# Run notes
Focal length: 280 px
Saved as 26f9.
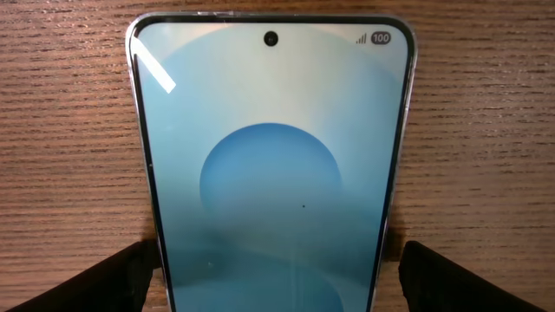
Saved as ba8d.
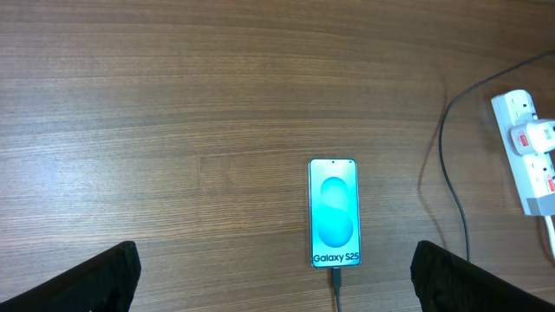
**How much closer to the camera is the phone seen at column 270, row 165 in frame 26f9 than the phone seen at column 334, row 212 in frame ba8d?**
301 mm

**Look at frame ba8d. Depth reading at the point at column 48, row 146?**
333 mm

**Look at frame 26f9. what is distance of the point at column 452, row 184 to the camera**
93 mm

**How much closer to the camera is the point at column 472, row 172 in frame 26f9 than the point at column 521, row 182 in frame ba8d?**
363 mm

